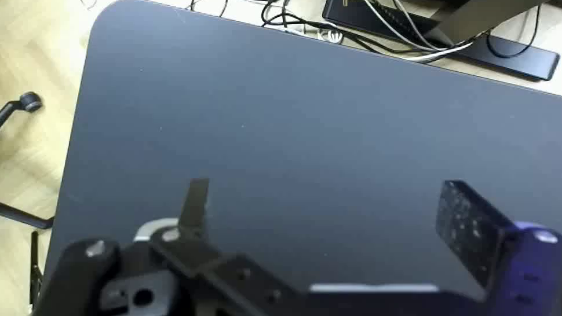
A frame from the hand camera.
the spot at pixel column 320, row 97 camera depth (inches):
19
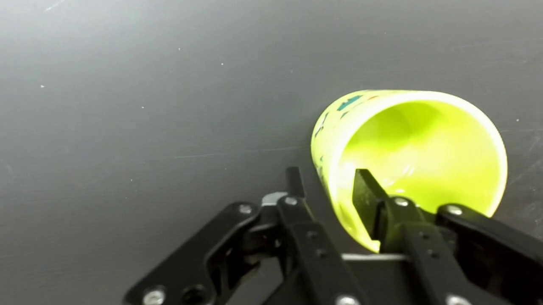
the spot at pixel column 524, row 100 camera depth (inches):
9
